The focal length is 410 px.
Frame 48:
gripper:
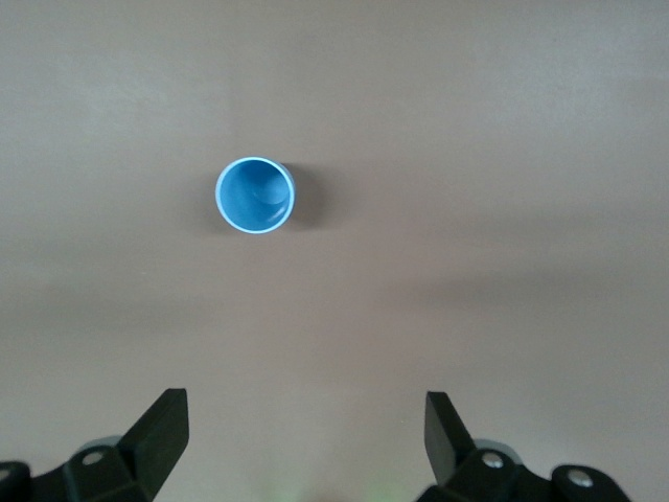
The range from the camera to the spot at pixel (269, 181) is 19.8 inches.
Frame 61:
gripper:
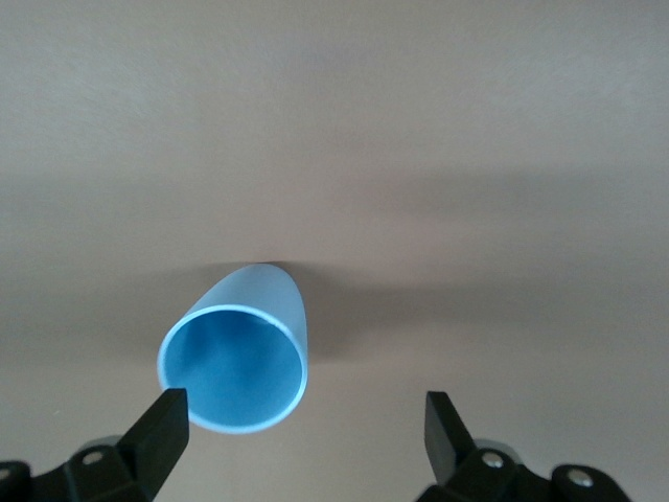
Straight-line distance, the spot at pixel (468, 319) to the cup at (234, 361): 7.1 inches.
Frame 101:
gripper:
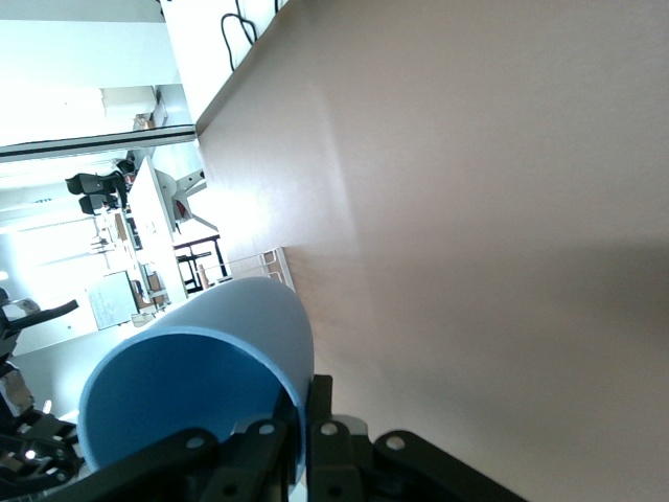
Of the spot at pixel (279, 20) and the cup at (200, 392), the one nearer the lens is the cup at (200, 392).
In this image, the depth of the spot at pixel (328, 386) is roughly 6.0 inches.
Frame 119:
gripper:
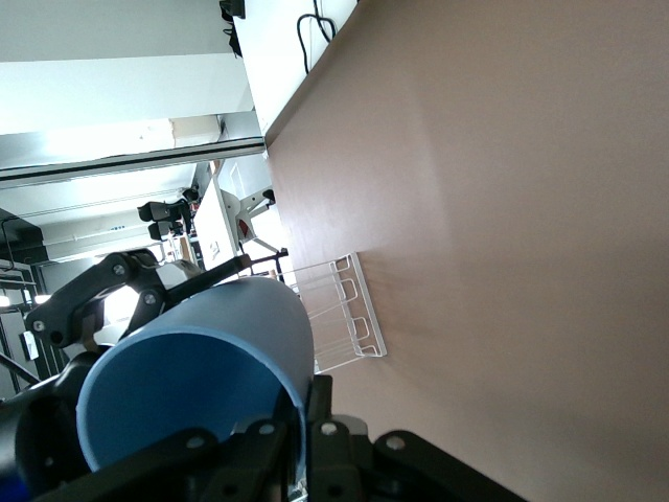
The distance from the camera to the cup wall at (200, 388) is 8.2 inches.
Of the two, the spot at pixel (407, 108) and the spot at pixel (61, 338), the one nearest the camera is the spot at pixel (61, 338).
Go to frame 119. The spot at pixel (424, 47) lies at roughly 21.4 inches from the camera.
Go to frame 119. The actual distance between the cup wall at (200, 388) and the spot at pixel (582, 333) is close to 15.9 inches.
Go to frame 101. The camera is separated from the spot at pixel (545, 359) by 16.4 inches.
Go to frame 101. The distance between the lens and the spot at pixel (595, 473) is 15.8 inches.
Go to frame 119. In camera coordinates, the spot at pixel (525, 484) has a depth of 22.3 inches.
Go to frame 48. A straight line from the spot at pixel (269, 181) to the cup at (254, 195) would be 1.0 inches long.
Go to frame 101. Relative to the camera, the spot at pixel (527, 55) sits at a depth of 13.8 inches.
